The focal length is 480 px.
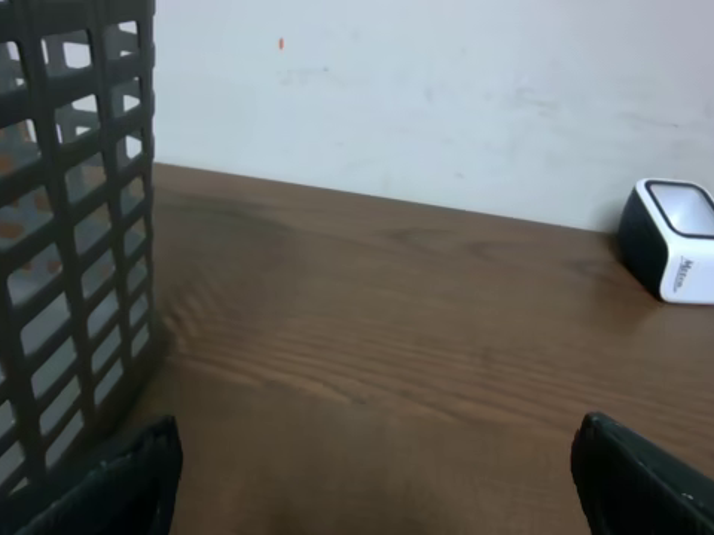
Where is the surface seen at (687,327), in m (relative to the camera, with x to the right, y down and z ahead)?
(0.303, 0.055, 0.428)

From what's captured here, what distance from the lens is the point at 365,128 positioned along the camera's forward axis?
1.921 feet

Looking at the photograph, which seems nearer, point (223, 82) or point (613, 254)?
point (613, 254)

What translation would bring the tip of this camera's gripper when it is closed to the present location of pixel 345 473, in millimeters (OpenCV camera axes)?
(-8, 82, 175)

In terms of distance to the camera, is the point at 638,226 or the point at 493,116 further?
the point at 493,116

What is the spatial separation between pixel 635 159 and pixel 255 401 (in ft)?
1.643

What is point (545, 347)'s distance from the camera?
385mm

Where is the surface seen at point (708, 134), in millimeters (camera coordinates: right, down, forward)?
(392, -149, 519)

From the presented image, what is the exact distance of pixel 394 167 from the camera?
1.972ft

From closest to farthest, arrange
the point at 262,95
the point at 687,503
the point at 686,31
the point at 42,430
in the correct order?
the point at 687,503 → the point at 42,430 → the point at 686,31 → the point at 262,95

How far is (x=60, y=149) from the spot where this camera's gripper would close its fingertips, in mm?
149

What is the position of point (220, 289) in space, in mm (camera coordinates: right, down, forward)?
(-113, 18, 406)

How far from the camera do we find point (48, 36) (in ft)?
0.500

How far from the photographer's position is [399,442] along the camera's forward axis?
0.293 meters

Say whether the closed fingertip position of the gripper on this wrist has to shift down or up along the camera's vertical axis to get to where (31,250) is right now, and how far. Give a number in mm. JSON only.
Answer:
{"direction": "up", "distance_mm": 40}

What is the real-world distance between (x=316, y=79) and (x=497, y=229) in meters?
0.277

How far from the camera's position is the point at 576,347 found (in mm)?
389

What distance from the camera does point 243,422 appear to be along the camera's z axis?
0.960 feet

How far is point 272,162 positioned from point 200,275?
25.4 cm

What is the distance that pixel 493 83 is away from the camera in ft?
1.760

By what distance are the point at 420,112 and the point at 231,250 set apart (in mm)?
275

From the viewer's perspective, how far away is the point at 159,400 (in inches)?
11.81

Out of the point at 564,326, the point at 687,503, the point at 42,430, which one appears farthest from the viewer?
the point at 564,326

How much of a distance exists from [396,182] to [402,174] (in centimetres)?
1.2

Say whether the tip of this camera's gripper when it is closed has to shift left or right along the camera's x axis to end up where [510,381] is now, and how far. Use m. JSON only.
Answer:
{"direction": "right", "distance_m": 0.110}

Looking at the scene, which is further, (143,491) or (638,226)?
(638,226)

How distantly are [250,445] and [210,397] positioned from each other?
0.045 meters
